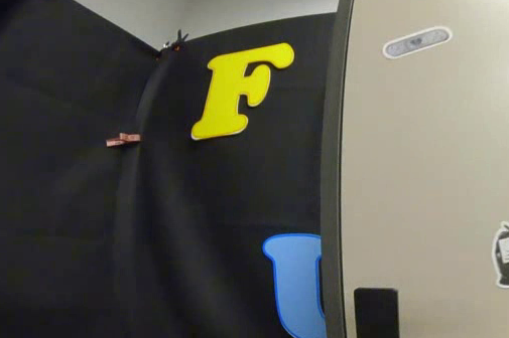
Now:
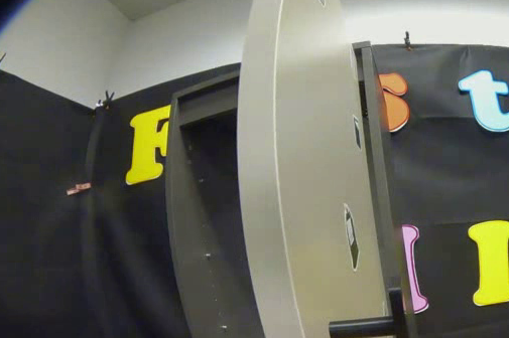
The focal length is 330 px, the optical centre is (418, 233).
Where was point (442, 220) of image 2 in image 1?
out of view
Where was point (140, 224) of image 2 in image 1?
[202, 193]
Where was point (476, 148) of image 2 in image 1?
out of view
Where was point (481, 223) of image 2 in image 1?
out of view
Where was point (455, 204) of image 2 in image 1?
out of view
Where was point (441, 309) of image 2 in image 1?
out of view
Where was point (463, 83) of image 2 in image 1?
out of view
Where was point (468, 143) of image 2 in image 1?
out of view
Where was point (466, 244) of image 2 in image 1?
out of view
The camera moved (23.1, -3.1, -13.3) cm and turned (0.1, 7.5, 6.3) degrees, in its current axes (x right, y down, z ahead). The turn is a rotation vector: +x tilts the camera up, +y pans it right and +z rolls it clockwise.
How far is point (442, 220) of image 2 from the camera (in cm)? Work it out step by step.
Match in image 1: out of view, so can't triangulate
Depth by eye ≈ 92.5 cm
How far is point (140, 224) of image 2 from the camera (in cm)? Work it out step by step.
Match in image 1: (202, 193)
Lens distortion: too large to triangulate
Depth by eye ≈ 72.5 cm
